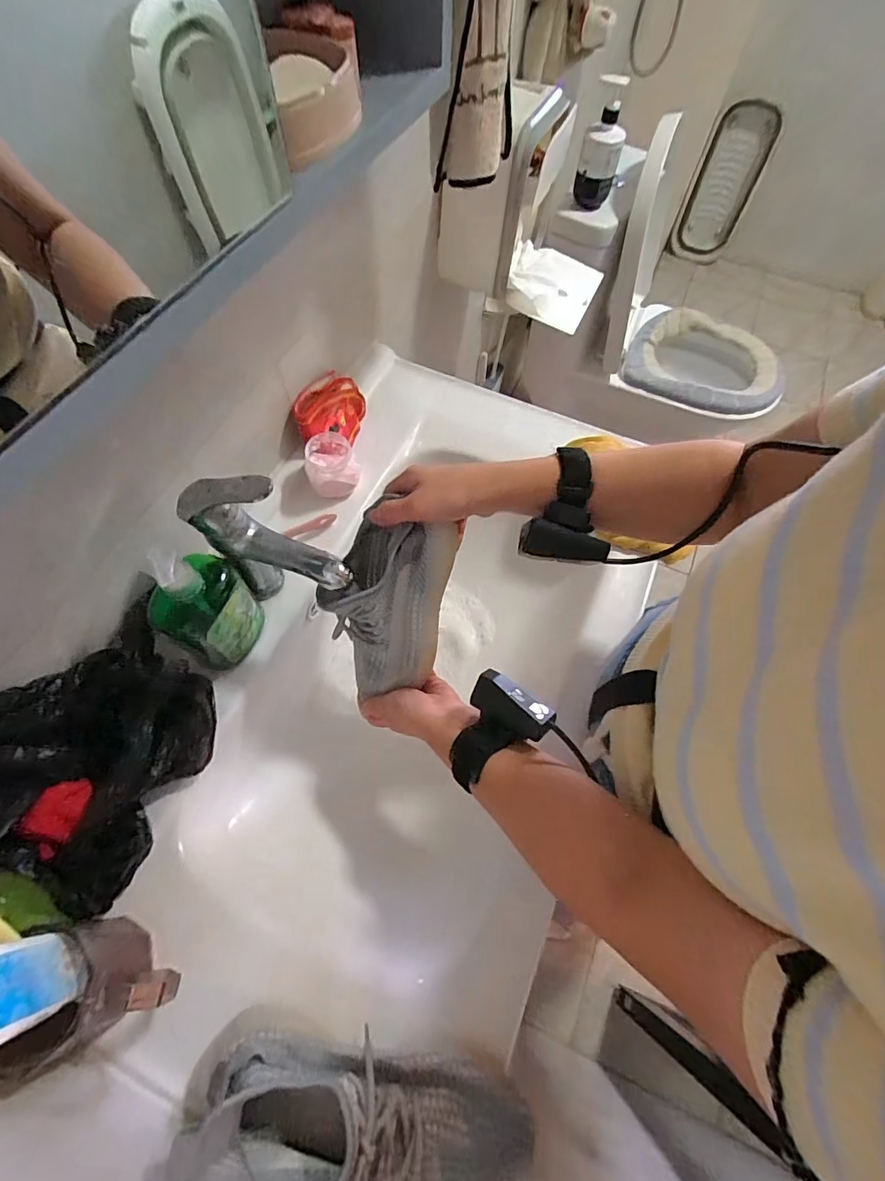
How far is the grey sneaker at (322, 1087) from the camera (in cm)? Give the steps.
Edges: (183, 1103), (527, 1105)
Physical span across the line of sight: about 22.8 cm
Span in the image = sqrt((527 - 183)^2 + (1105 - 1103)^2) = 344 px
Focal length: about 480 px
Depth = focal length * physical span / span in the image = 480 * 22.8 / 344 = 31.8 cm
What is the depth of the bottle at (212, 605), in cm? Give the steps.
Edges: (157, 579), (255, 644)
Physical span across the line of sight: about 10.9 cm
Span in the image = sqrt((255 - 157)^2 + (644 - 579)^2) = 118 px
Depth = focal length * physical span / span in the image = 480 * 10.9 / 118 = 44.3 cm
